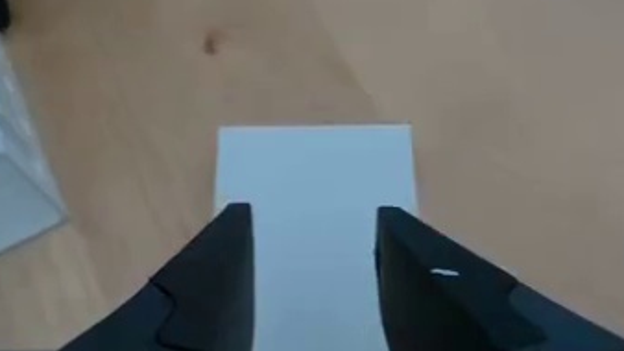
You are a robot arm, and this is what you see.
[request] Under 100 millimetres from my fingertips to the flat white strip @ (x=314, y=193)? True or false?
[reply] True
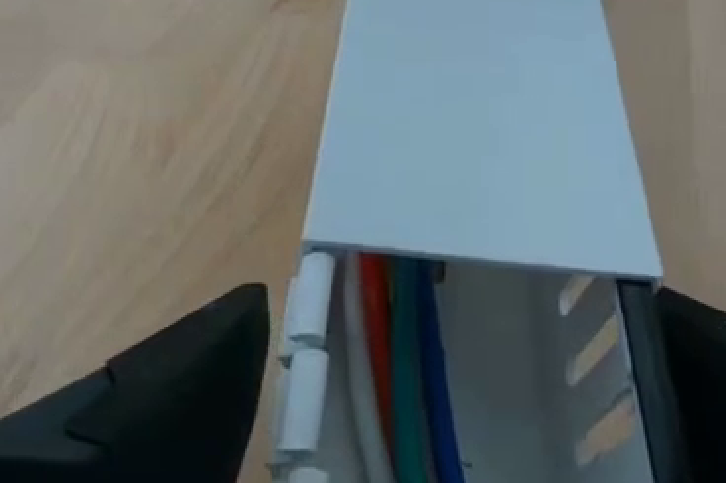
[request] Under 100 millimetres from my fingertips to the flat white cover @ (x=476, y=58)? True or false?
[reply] True
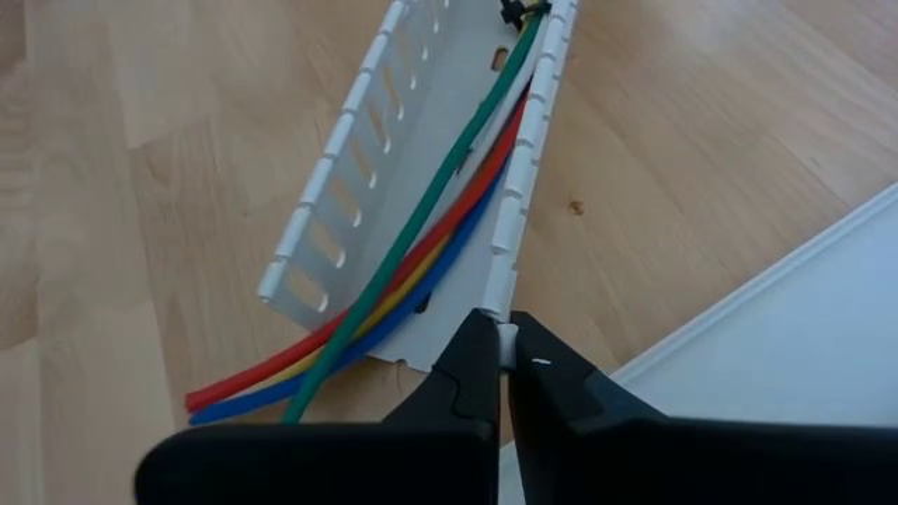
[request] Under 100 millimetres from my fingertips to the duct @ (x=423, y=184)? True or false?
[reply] True
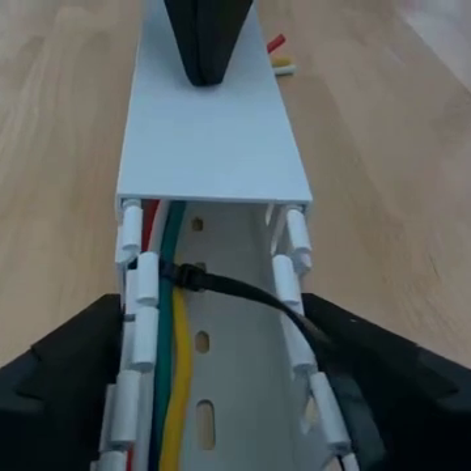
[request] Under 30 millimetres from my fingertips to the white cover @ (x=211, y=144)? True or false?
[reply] False
